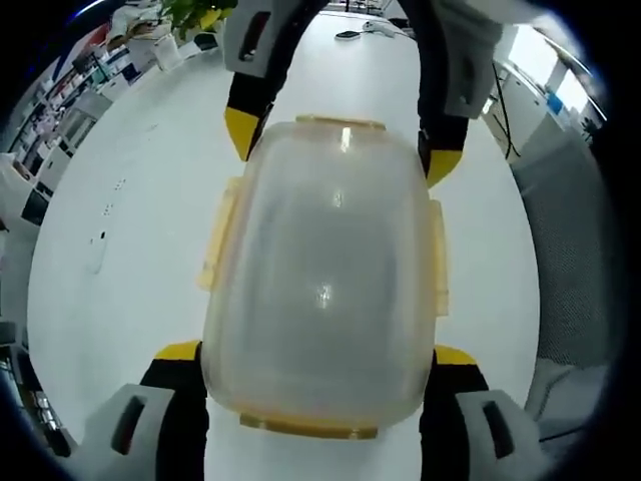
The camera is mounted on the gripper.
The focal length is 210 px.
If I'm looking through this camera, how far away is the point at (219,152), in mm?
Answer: 211 mm from the camera.
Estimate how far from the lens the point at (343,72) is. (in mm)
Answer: Its depth is about 281 mm.
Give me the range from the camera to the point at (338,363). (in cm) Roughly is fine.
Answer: It's about 8 cm away.
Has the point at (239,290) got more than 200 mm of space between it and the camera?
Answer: no
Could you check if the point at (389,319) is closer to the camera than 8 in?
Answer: yes
